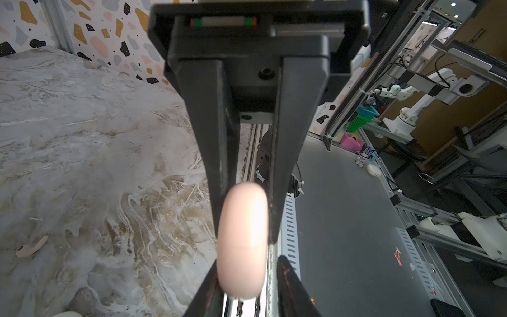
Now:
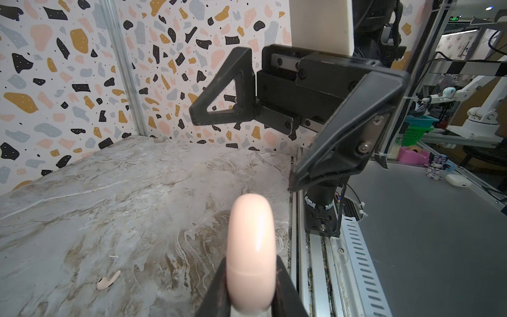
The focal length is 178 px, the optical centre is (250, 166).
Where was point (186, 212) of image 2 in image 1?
[131, 173]
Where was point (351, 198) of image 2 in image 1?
[296, 176]
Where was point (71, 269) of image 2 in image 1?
out of view
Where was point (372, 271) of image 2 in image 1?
[295, 241]
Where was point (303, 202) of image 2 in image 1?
[254, 175]
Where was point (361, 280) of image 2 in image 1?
[285, 247]
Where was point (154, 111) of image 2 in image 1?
[82, 18]
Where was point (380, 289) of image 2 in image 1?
[297, 255]
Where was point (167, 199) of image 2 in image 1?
[106, 153]
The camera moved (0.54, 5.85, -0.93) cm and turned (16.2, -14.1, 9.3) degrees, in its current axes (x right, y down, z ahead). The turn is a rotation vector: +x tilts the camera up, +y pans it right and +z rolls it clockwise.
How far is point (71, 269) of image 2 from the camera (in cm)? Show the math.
In image 1: out of view, so can't triangulate
Depth by eye ~ 30.0 cm
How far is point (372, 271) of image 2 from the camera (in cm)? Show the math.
In image 1: (295, 241)
Lens distortion: small, but non-square pixels can throw off triangulation
Depth by eye ~ 31.5 cm
